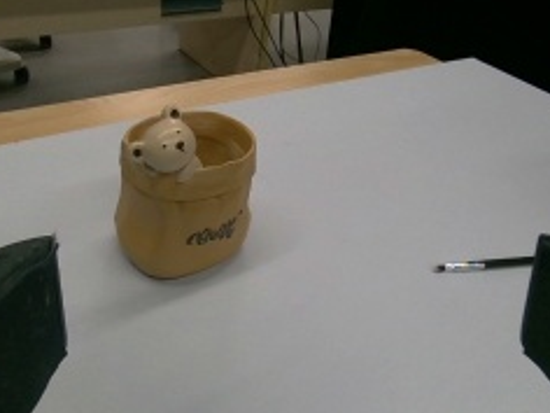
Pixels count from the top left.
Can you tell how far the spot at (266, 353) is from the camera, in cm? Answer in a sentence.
That's 27.4 centimeters.
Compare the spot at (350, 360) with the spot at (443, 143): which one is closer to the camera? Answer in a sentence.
That's the spot at (350, 360).
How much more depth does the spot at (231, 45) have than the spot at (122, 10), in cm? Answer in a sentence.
The spot at (231, 45) is 44.7 centimeters farther back.
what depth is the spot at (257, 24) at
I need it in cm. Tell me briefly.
Somewhere near 175.3 centimeters.
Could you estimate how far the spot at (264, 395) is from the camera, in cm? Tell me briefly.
Estimated at 25.3 centimeters.
